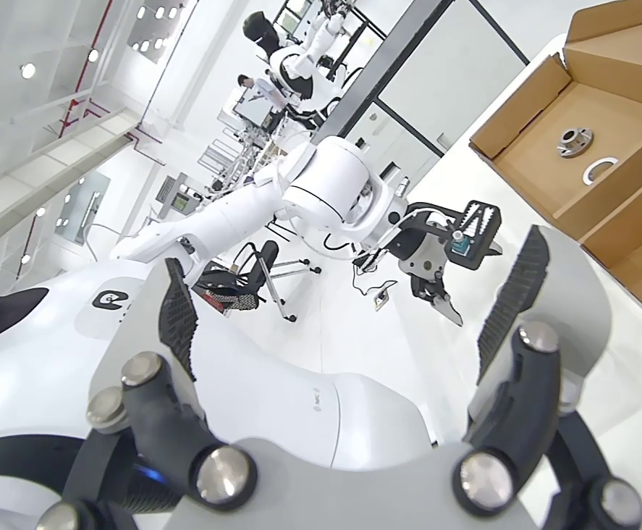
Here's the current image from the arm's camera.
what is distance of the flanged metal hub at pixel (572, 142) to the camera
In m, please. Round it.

Depth: 0.50m.

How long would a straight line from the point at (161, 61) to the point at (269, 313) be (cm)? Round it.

It comes to 468cm.

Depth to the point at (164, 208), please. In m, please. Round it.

About 6.05m.

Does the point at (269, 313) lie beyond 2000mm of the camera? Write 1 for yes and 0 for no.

1

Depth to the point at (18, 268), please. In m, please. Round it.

The point at (18, 268) sits about 6.05m away.

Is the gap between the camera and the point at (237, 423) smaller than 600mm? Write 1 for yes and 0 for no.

1

